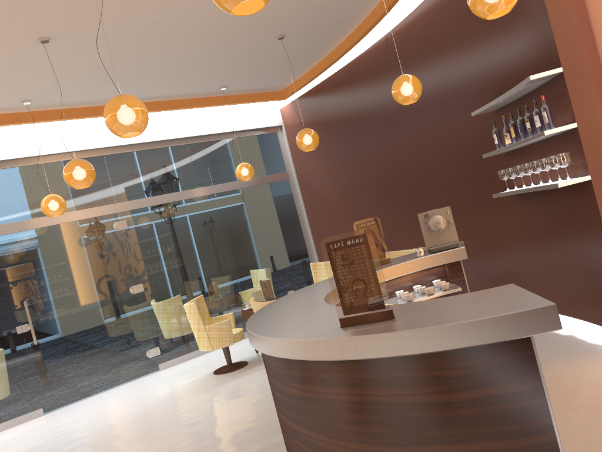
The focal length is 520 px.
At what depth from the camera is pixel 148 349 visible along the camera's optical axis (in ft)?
25.9

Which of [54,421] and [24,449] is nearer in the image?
[24,449]

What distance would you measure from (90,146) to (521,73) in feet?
19.6

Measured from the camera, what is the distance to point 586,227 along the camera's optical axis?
4.33m

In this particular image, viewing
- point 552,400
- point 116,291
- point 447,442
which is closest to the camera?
point 447,442

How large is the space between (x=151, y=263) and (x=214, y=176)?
183 centimetres

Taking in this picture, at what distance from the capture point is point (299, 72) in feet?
27.6

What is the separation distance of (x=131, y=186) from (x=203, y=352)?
2.86 m

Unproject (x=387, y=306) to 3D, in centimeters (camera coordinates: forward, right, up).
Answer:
(229, 38, -35)

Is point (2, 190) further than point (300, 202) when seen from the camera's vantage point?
No

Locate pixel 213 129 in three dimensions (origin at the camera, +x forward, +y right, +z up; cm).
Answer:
(891, -150, 164)

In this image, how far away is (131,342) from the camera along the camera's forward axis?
7.79 m

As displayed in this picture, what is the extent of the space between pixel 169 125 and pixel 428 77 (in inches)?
168

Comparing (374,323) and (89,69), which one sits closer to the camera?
(374,323)

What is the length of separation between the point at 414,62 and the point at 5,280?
6119 mm

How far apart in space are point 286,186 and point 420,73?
12.4 ft

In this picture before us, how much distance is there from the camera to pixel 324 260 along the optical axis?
2.39m

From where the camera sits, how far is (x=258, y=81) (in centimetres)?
833

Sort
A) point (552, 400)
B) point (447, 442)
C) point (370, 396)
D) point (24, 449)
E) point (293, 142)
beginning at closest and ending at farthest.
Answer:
point (447, 442) → point (370, 396) → point (552, 400) → point (24, 449) → point (293, 142)

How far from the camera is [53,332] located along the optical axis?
725 centimetres

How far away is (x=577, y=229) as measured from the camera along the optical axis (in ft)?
14.8

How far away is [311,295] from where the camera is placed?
371cm

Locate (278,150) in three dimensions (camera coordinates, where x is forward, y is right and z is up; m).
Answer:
(9.68, -0.41, 1.40)
